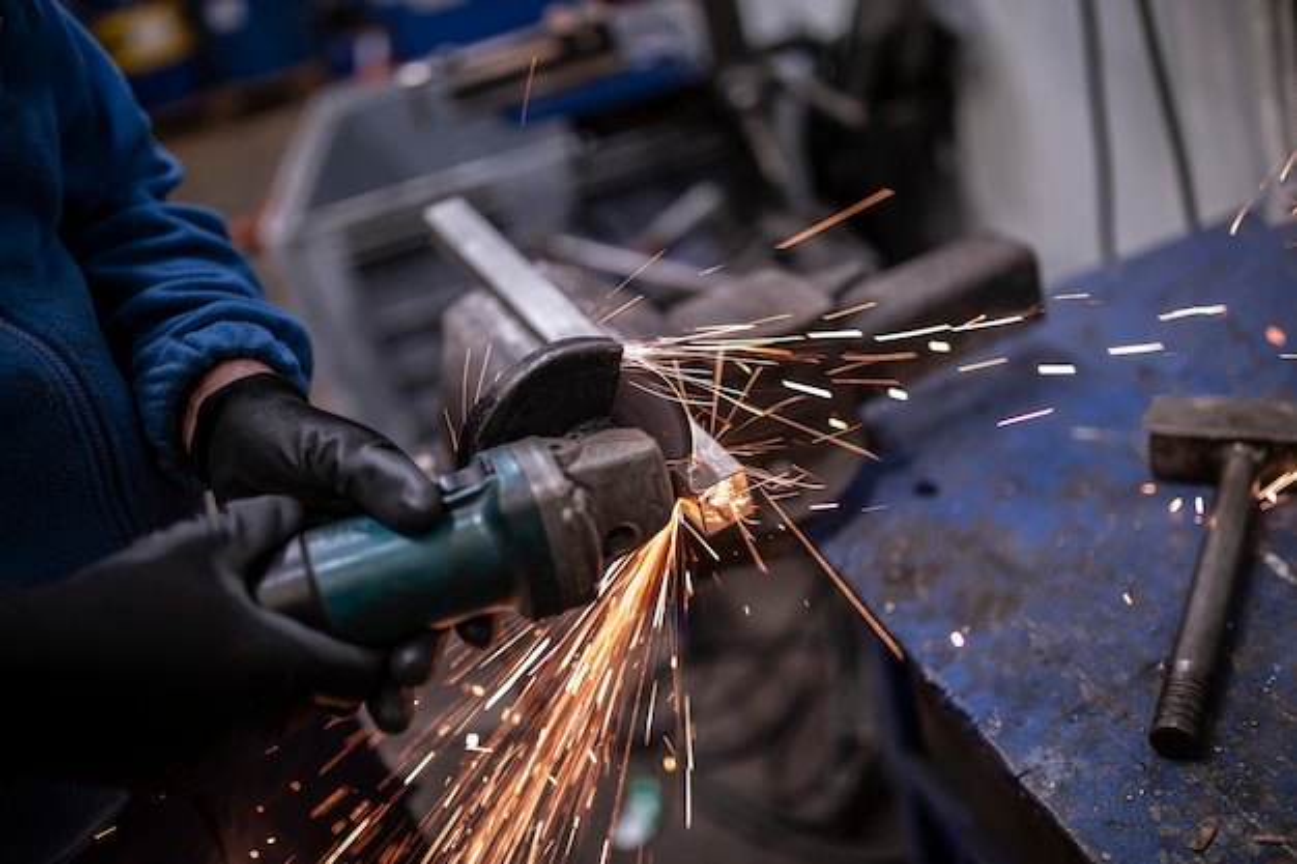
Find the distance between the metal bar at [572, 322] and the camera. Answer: roughly 111.5cm
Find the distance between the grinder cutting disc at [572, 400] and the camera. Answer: roughly 93.9cm
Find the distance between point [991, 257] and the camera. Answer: roughly 121.3cm
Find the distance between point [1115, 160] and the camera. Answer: roughly 161.5cm
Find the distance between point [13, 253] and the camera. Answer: roughly 93.5cm
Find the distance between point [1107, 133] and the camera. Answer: roughly 158.4cm
